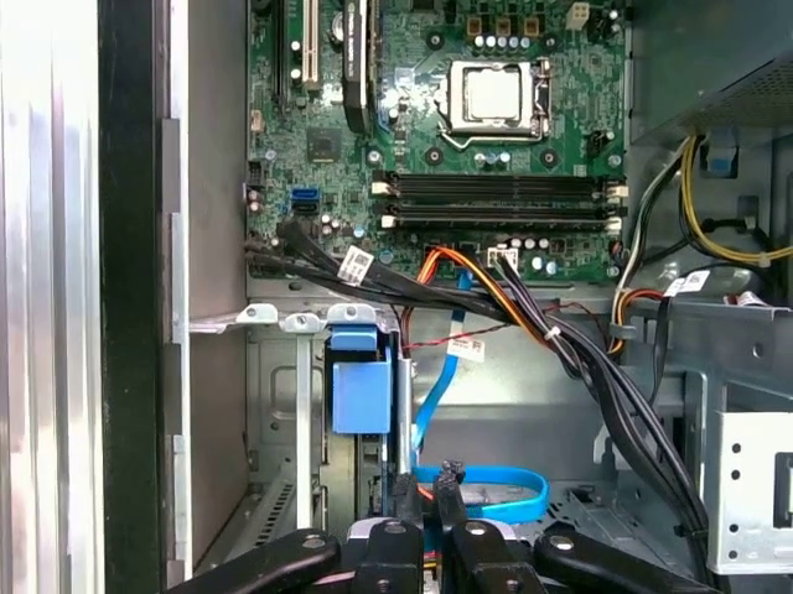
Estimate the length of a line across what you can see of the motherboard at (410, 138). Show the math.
True size ~ 24.2 cm
Edge pixels: (249, 135), (622, 142)
Size in pixels = sqrt((622 - 249)**2 + (142 - 135)**2) = 373 px
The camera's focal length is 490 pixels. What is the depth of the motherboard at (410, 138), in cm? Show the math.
Distance from the camera = focal length * true size / size in pixels = 490 * 24.2 / 373 = 31.8 cm
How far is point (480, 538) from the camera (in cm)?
10.8
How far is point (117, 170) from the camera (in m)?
0.158
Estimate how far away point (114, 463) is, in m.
0.162
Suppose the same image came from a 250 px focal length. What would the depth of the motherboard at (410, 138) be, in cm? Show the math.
Distance from the camera = focal length * true size / size in pixels = 250 * 24.2 / 373 = 16.2 cm
